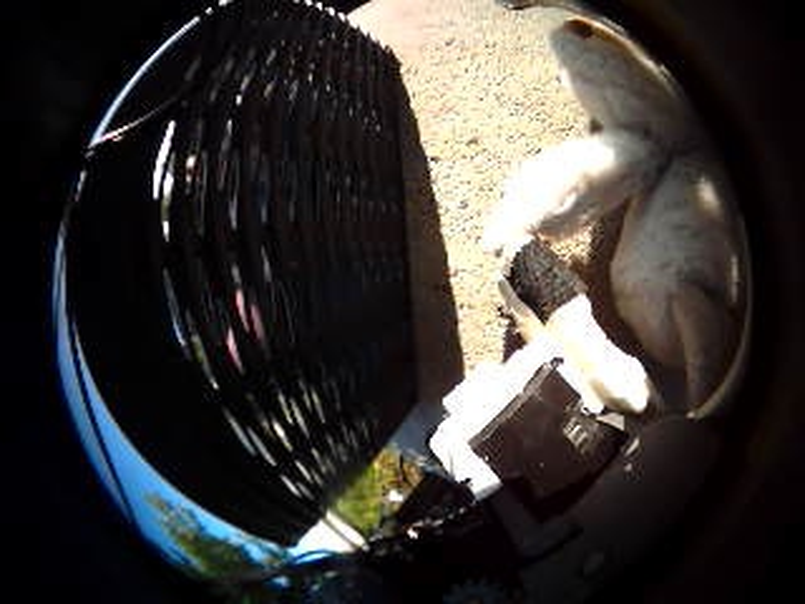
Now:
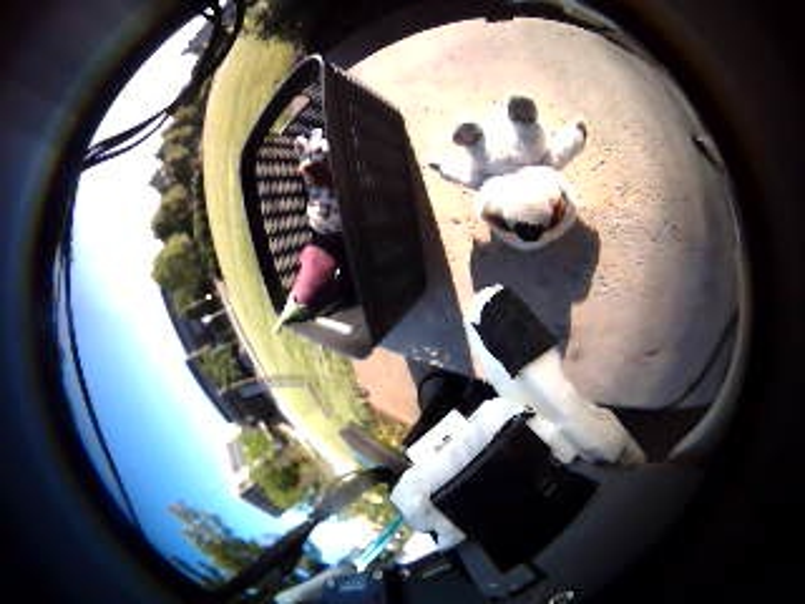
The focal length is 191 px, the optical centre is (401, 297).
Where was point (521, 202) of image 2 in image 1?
moved
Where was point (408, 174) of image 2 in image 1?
[397, 177]
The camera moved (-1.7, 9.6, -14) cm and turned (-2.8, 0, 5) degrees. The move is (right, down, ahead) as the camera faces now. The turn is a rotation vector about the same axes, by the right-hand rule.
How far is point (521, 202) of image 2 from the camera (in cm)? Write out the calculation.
In image 1: it moved, so can't triangulate
Depth ≈ 12.3 cm
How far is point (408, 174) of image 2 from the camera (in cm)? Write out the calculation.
In image 1: (397, 177)
Lens distortion: too large to triangulate
Depth ≈ 23.2 cm
